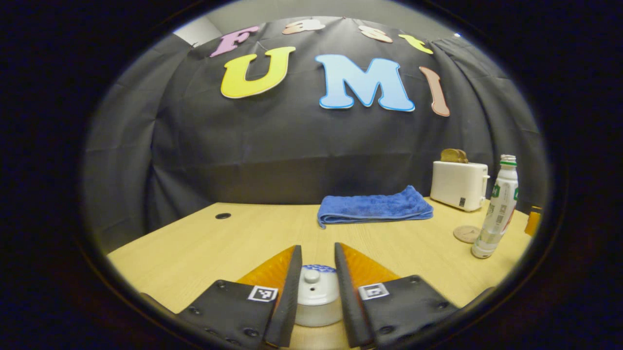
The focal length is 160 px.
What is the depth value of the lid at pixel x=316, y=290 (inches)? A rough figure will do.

The depth is 3 inches.

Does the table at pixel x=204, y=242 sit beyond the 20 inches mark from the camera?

No

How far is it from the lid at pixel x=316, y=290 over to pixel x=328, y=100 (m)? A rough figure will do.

Around 0.56 meters, point to point.

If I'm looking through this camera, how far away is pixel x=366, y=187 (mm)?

Estimated at 532 millimeters.

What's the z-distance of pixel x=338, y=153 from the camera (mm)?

Its depth is about 505 millimeters.

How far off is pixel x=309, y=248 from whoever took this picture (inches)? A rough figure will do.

12 inches or so.

